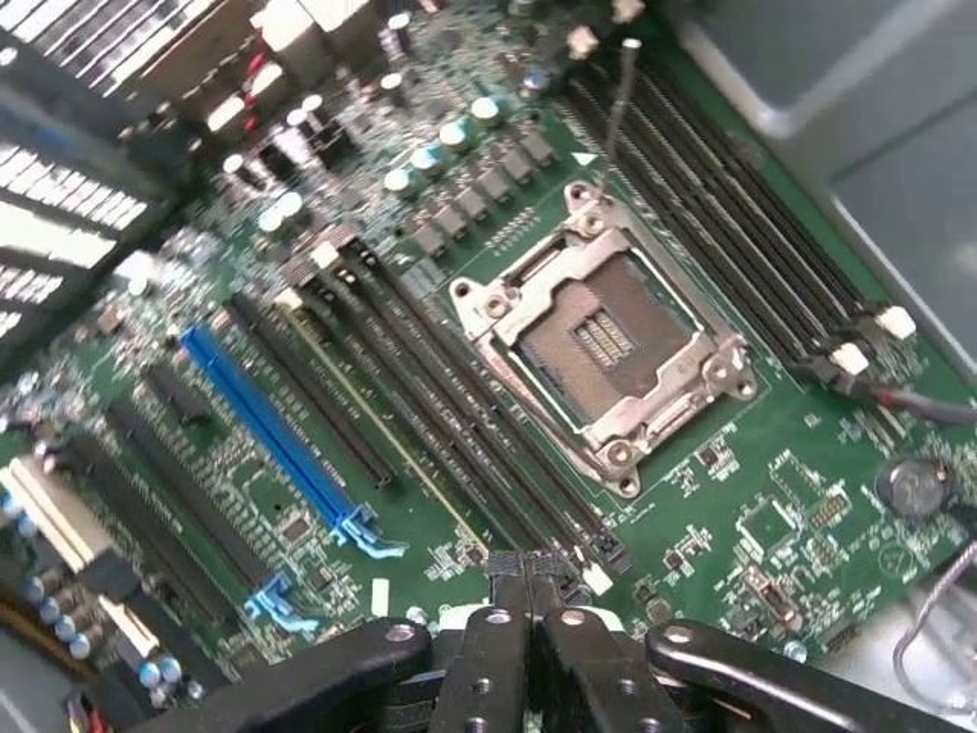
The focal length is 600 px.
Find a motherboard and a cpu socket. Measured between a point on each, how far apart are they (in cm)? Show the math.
Motherboard: at (391, 367), depth ≈ 22.2 cm
Cpu socket: at (599, 332), depth ≈ 22.2 cm
Gap in the image plane ≈ 7.8 cm
Depth gap = 22.2 - 22.2 = 0.0 cm
Straight-line distance = √(gap in the image plane² + depth gap²) = √(7.8² + 0.0²) = 7.8 cm
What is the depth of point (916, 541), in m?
0.220
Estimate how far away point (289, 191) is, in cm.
22.9
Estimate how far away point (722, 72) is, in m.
0.220
